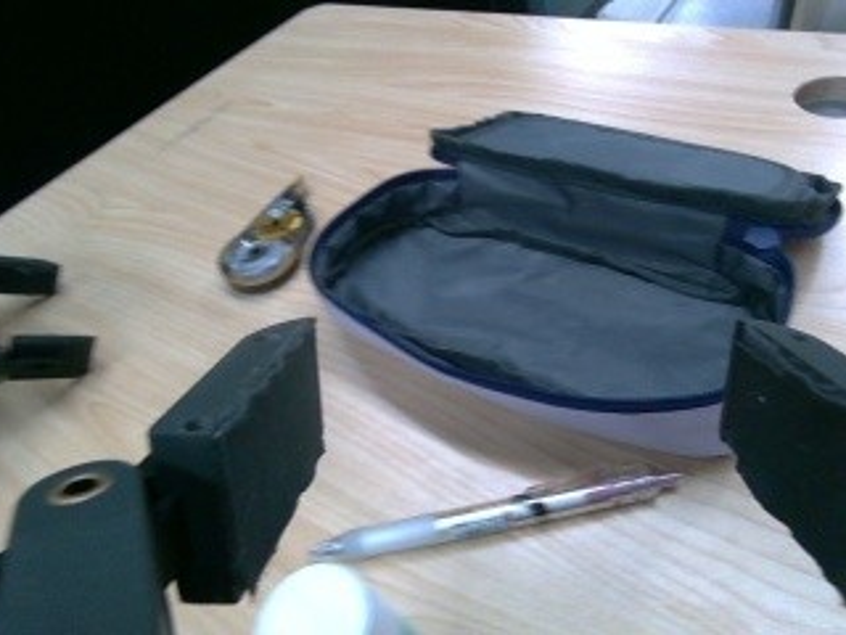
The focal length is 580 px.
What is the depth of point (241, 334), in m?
0.330
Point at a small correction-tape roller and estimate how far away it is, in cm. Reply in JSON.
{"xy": [268, 242], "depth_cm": 36.2}
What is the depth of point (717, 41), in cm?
44.6
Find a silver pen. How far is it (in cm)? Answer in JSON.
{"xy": [498, 514], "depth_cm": 22.6}
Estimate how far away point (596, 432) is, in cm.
22.6
